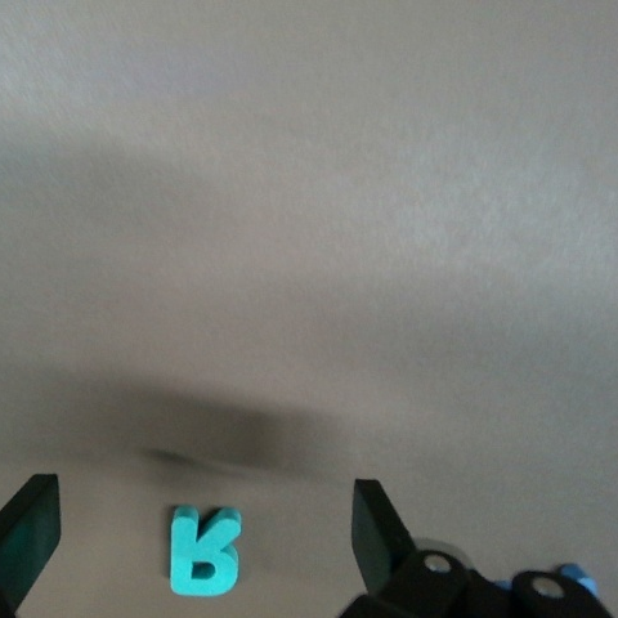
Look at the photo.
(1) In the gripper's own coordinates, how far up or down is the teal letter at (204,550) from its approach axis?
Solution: You'd move 2.6 centimetres down.
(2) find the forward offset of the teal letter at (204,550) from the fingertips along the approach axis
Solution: 1.6 centimetres or so.
